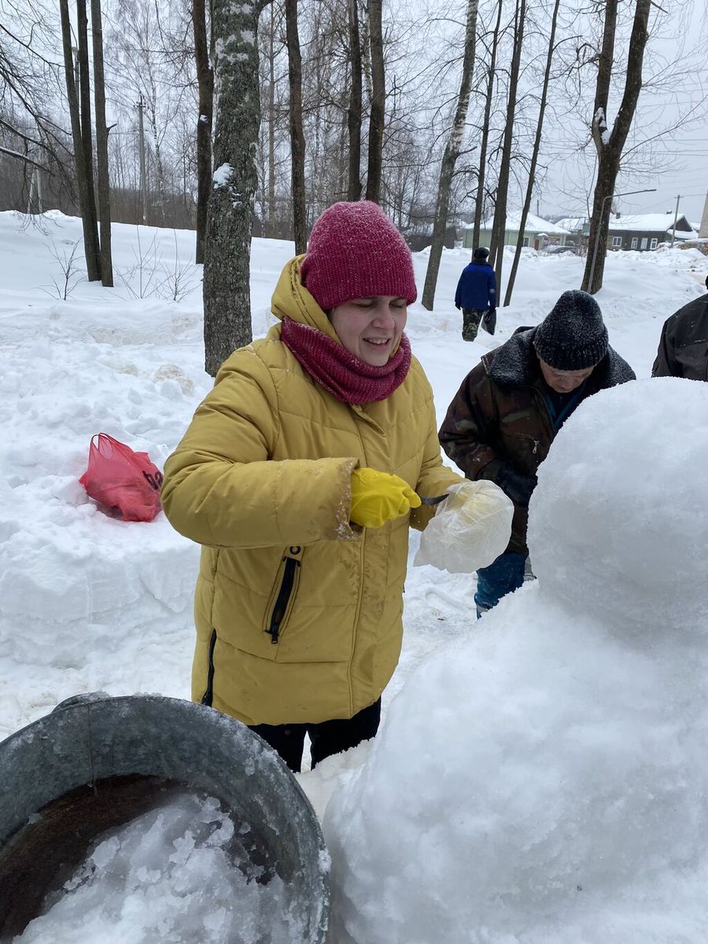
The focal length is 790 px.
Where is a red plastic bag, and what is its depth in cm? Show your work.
Pixel: (123, 478)
Endpoints: (90, 439), (156, 514)
Span in the image = √((156 - 90)² + (514 - 439)²) = 100 px
Physical span ≈ 38.4 cm
Distance = focal length × physical span / span in the image = 790 × 38.4 / 100 = 303.4 cm
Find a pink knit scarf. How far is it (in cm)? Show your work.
Pixel: (344, 364)
Endpoints: (280, 339), (400, 385)
Span in the image = √((400 - 280)² + (385 - 339)²) = 129 px
Physical span ≈ 23.7 cm
Distance = focal length × physical span / span in the image = 790 × 23.7 / 129 = 145.1 cm
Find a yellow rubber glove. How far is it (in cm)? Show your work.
Pixel: (379, 497)
Endpoints: (351, 497), (419, 499)
Span in the image = √((419 - 351)² + (499 - 497)²) = 68 px
Physical span ≈ 11.5 cm
Distance = focal length × physical span / span in the image = 790 × 11.5 / 68 = 133.6 cm
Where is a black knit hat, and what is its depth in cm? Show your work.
Pixel: (572, 333)
Endpoints: (558, 369), (586, 292)
Span in the image = √((586 - 558)² + (369 - 292)²) = 82 px
Physical span ≈ 22.0 cm
Distance = focal length × physical span / span in the image = 790 × 22.0 / 82 = 212.0 cm
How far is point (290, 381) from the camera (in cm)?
144.1
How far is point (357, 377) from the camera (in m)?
1.47
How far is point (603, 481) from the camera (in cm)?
99.3
